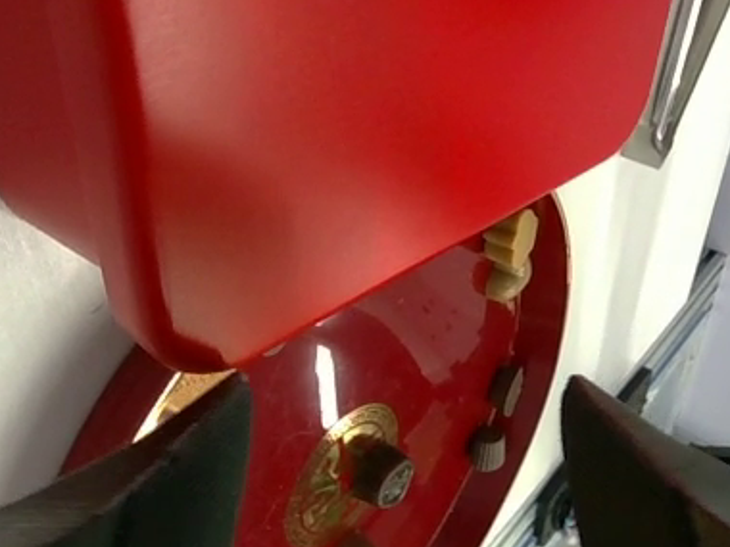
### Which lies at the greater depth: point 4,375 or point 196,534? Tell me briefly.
That's point 4,375.

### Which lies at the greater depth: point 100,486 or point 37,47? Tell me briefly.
That's point 37,47.

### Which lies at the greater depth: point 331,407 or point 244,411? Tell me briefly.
That's point 331,407.

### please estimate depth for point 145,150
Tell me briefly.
10.4 centimeters or so.

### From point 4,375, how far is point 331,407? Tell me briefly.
Close to 13.5 centimeters.

